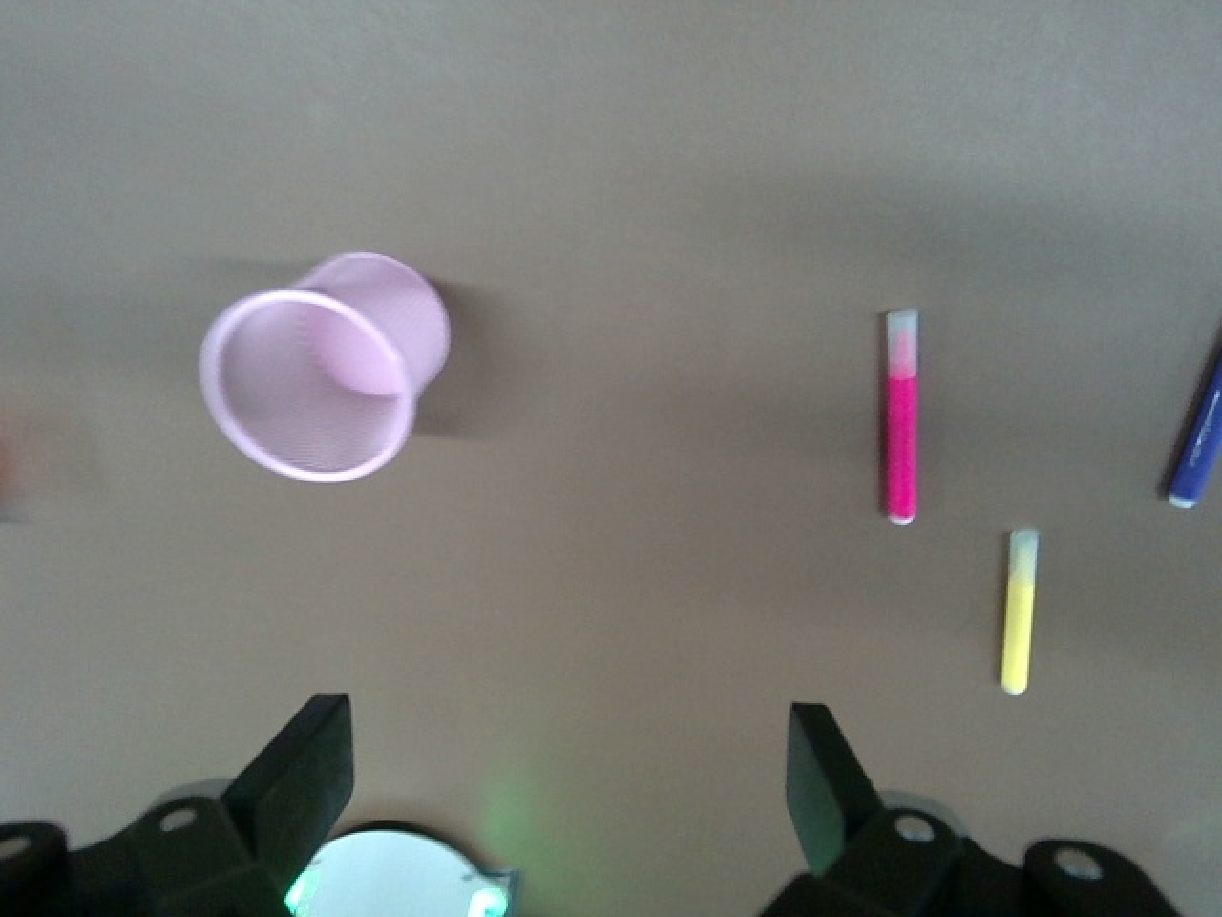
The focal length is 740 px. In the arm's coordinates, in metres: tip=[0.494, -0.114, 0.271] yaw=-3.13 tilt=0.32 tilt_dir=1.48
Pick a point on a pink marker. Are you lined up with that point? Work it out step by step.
Pink marker: pixel (902, 323)
Where the gripper would land: (611, 381)
Offset right in the image ≈ 0.158 m
Offset up in the image ≈ 0.032 m
Image right, in the arm's axes = (cos(yaw), sin(yaw)) = (cos(-3.13), sin(-3.13)) = (-1.000, -0.012)
Image up, in the arm's axes = (-sin(yaw), cos(yaw)) = (0.012, -1.000)
Move = offset right * image right + offset up * image up = 0.158 * (-1.000, -0.012) + 0.032 * (0.012, -1.000) = (-0.158, -0.034) m
Goal = tip + move = (0.494, -0.114) + (-0.158, -0.034) = (0.336, -0.148) m
Length of the move = sqrt((-0.158)^2 + (-0.034)^2) = 0.162 m
Lined up (within 0.02 m)? 0.162 >= 0.02, so no
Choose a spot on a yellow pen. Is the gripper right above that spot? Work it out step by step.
Yellow pen: pixel (1024, 543)
Where the gripper would land: (611, 381)
Offset right in the image ≈ 0.259 m
Offset up in the image ≈ -0.112 m
Image right, in the arm's axes = (cos(yaw), sin(yaw)) = (cos(-3.13), sin(-3.13)) = (-1.000, -0.012)
Image up, in the arm's axes = (-sin(yaw), cos(yaw)) = (0.012, -1.000)
Move = offset right * image right + offset up * image up = 0.259 * (-1.000, -0.012) + (-0.112) * (0.012, -1.000) = (-0.260, 0.109) m
Goal = tip + move = (0.494, -0.114) + (-0.260, 0.109) = (0.234, -0.005) m
Length of the move = sqrt((-0.260)^2 + 0.109^2) = 0.282 m
Lined up (within 0.02 m)? 0.282 >= 0.02, so no
